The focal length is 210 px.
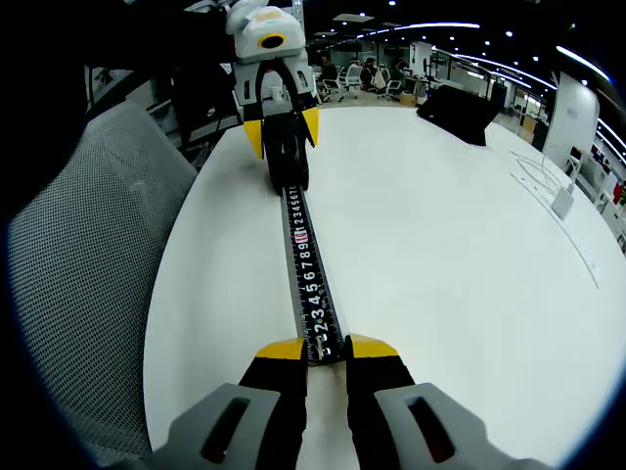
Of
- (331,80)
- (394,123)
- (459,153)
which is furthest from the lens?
(331,80)

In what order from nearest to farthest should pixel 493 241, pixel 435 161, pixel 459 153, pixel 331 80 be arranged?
1. pixel 493 241
2. pixel 435 161
3. pixel 459 153
4. pixel 331 80

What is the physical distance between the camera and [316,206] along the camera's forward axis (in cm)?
21.8

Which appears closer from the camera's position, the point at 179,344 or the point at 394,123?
the point at 179,344

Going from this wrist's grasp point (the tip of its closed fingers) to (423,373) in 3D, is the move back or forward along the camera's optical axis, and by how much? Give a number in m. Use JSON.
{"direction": "back", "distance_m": 0.023}

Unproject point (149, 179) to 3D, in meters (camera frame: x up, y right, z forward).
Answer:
(0.087, -0.247, 0.210)

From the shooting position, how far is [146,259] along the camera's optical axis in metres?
0.181

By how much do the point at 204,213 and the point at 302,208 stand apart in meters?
0.131

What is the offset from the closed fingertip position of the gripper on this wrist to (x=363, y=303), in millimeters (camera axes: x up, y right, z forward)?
(17, 26, 17)

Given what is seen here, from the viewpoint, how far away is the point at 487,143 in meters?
0.375

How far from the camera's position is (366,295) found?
14.6 centimetres

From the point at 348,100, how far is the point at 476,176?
4.303 meters

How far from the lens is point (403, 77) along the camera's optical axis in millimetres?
3396

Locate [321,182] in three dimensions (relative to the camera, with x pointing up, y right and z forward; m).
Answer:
(0.071, -0.001, 0.249)

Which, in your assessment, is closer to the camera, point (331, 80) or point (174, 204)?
point (174, 204)

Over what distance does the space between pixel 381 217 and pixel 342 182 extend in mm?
75

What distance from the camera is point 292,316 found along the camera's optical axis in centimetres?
13.9

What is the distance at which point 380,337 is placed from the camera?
0.408ft

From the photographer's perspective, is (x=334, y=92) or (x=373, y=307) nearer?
(x=373, y=307)

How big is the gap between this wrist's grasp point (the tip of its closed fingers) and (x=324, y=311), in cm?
1.6

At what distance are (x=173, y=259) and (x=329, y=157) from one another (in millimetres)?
253

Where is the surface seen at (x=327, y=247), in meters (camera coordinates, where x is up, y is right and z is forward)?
(-0.006, 0.004, 0.179)

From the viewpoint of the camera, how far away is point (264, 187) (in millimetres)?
253

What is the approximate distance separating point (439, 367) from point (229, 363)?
14.3 cm

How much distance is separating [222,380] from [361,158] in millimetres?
313

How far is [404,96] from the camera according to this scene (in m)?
3.390

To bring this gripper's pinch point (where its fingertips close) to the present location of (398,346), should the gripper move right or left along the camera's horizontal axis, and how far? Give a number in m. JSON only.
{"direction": "right", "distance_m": 0.047}
